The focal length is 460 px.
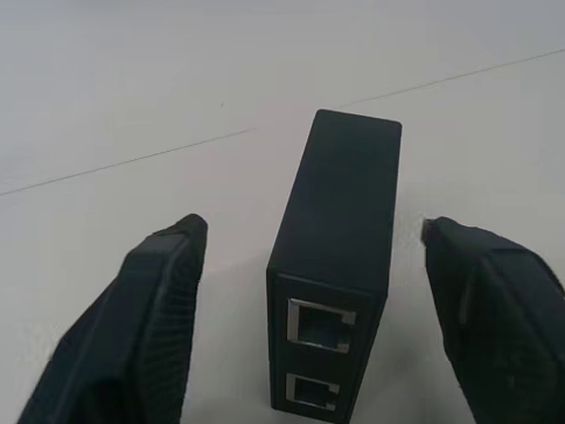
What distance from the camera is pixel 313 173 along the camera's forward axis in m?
0.101

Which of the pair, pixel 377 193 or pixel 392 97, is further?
pixel 392 97

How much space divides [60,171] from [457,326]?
158mm

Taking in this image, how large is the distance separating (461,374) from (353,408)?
0.092 feet

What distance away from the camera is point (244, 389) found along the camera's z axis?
11.2 cm

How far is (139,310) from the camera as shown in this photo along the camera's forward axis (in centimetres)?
6.6

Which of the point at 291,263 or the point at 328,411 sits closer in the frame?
the point at 291,263

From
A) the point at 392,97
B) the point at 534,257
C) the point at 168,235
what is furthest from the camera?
the point at 392,97

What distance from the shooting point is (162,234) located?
0.317 ft

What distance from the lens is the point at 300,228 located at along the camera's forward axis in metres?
0.089

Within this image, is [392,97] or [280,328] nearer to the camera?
[280,328]

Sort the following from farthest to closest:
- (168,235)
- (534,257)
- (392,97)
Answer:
(392,97)
(168,235)
(534,257)

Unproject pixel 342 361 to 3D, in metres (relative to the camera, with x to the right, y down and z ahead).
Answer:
(0.012, 0.030, 0.094)

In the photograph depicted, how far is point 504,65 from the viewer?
0.222 meters

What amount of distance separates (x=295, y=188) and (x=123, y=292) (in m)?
0.042

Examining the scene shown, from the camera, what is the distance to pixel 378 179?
9.9cm

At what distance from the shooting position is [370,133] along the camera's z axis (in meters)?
0.115

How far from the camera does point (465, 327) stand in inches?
3.25

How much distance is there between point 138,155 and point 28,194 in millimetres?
43

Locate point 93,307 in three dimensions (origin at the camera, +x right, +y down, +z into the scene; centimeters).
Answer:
(-2.8, 1.4, 6.8)

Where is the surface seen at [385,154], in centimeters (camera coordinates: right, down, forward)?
(2.4, -1.3, 10.6)

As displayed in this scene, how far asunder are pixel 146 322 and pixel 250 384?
0.180 ft
